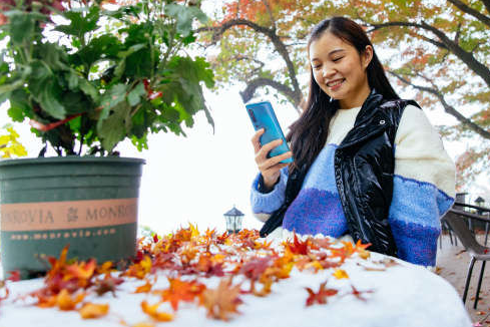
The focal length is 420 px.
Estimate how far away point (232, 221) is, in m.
5.68
